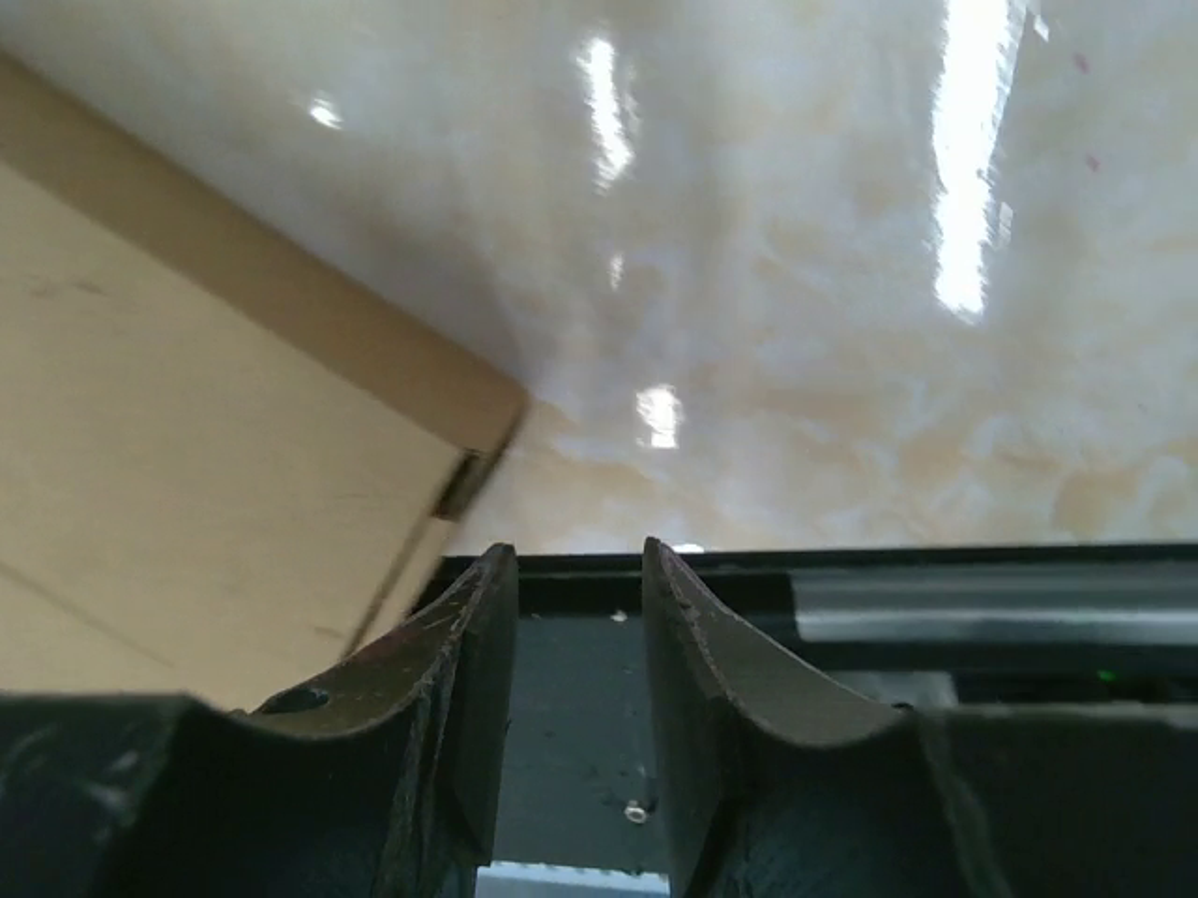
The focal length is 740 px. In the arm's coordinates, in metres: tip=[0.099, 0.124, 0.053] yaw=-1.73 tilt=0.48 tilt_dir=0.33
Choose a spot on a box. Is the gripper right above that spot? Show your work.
Box: pixel (248, 453)
Where the gripper would land: (623, 459)
Error right in the image ≈ -0.064 m
Error up in the image ≈ 0.020 m
Image right, in the arm's axes = (cos(yaw), sin(yaw)) = (cos(-1.73), sin(-1.73)) = (-0.159, -0.987)
Image up, in the arm's axes = (-sin(yaw), cos(yaw)) = (0.987, -0.159)
Move = error right · image right + error up · image up = -0.064 · (-0.159, -0.987) + 0.020 · (0.987, -0.159) = (0.030, 0.060) m
New position = tip + move = (0.099, 0.124) + (0.030, 0.060) = (0.129, 0.184) m
Length of the move = √(0.030² + 0.060²) = 0.067 m
Lined up (within 0.02 m)? 0.067 ≥ 0.02, so no
